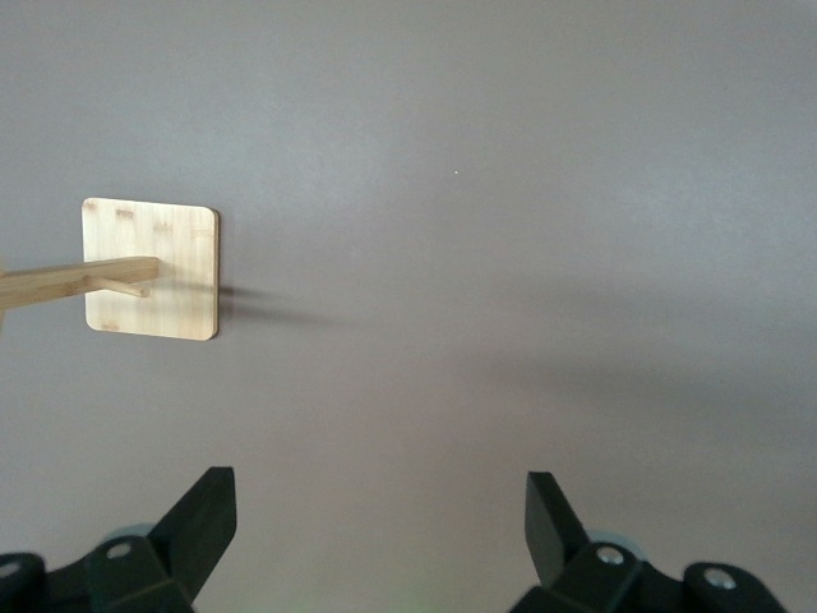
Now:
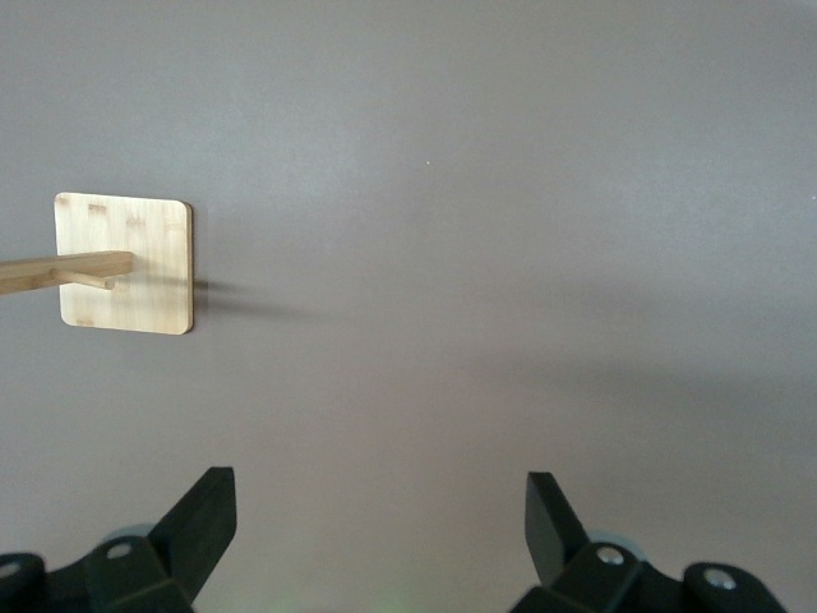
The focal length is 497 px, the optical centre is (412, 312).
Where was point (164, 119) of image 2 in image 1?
[192, 125]
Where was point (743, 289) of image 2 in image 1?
[767, 300]
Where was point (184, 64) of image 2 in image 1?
[213, 71]
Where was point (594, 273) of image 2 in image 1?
[618, 283]
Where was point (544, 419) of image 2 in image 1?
[566, 427]
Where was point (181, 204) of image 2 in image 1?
[209, 211]
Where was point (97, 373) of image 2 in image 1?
[121, 378]
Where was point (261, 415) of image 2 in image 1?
[283, 421]
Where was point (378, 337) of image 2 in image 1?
[402, 345]
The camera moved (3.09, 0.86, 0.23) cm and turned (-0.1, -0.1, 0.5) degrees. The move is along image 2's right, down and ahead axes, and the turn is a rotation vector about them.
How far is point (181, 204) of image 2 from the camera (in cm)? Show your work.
Same point in image 1: (209, 211)
Lens distortion: small
Corrected for the turn = (209, 211) rotated by (0.1, 0.1, -0.5) degrees = (209, 212)
Disparity in x = 209 - 181 = 28 px
Pixels from centre = 209 - 412 = -203 px
Depth = (focal length * move right - pixels from centre * move ahead) / disparity = (497 * 3.09 - (-203) * 0.23) / 28 = (1535.73 - (-46.69)) / 28 = 1582.42 / 28 = 56.5 cm
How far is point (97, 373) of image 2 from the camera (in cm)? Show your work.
Same point in image 1: (121, 378)
Lens distortion: small
Corrected for the turn = (121, 378) rotated by (0.1, 0.1, -0.5) degrees = (123, 380)
Disparity in x = 123 - 97 = 26 px
Pixels from centre = 123 - 412 = -289 px
Depth = (focal length * move right - pixels from centre * move ahead) / disparity = (497 * 3.09 - (-289) * 0.23) / 26 = (1535.73 - (-66.47)) / 26 = 1602.2 / 26 = 61.6 cm
